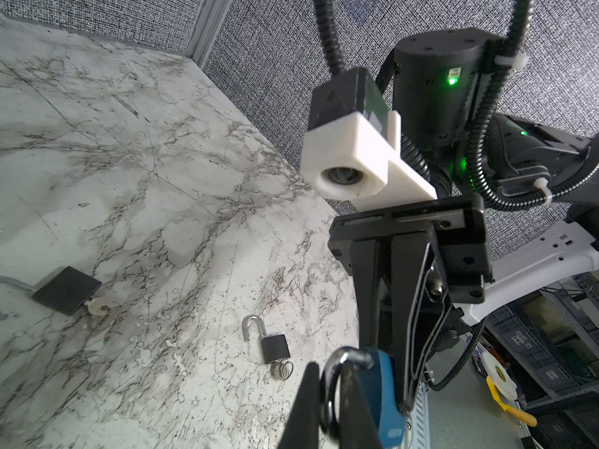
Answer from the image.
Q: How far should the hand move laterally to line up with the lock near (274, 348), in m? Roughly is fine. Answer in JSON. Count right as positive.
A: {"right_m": -0.06}
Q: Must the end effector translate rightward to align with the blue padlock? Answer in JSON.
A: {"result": true}
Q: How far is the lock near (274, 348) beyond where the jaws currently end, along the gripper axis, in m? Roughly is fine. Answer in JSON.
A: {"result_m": 0.16}
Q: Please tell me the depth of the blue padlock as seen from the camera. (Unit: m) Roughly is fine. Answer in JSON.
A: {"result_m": 0.12}
